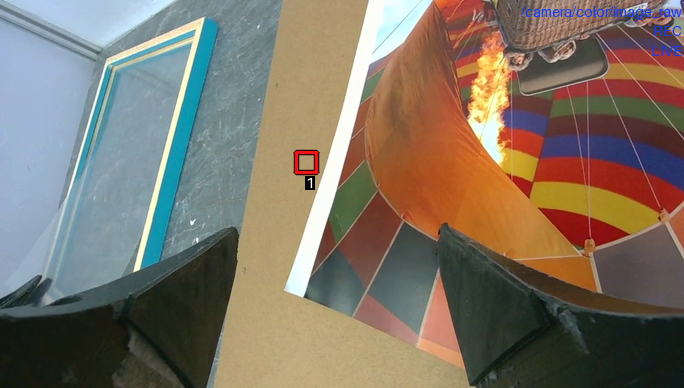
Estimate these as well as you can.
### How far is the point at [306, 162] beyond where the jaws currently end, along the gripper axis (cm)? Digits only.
12.7

